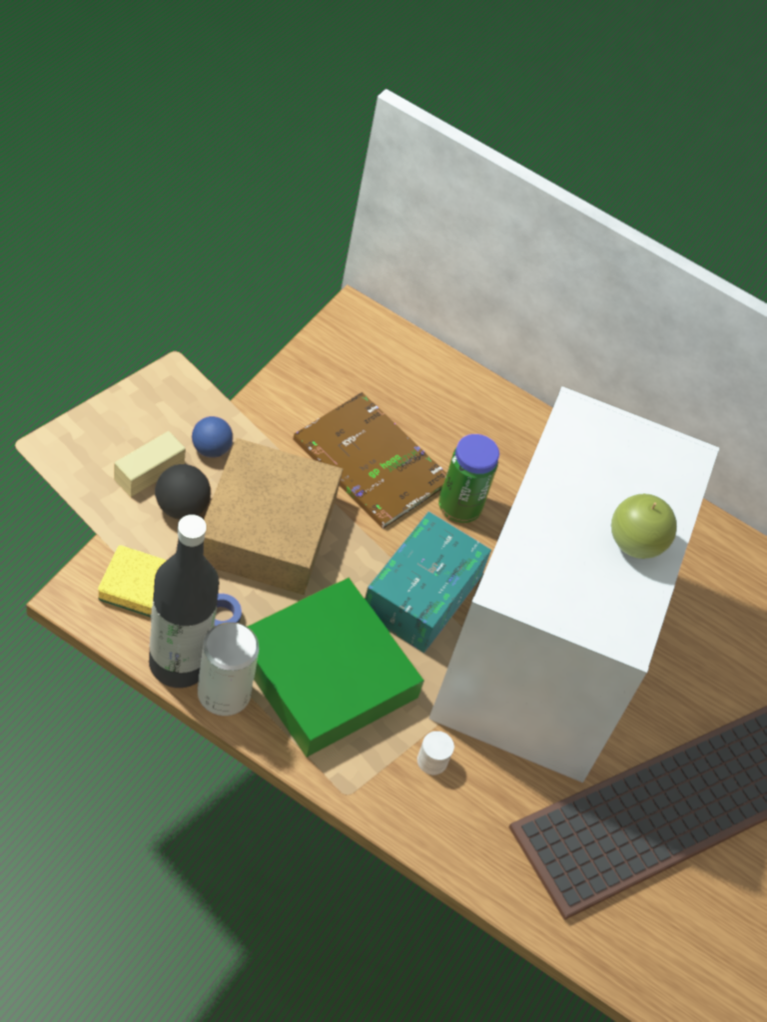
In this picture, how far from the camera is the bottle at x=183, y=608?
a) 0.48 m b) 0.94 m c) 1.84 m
c
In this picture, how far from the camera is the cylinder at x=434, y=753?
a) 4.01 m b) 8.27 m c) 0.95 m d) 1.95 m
d
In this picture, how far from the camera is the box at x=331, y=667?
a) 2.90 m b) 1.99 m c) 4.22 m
b
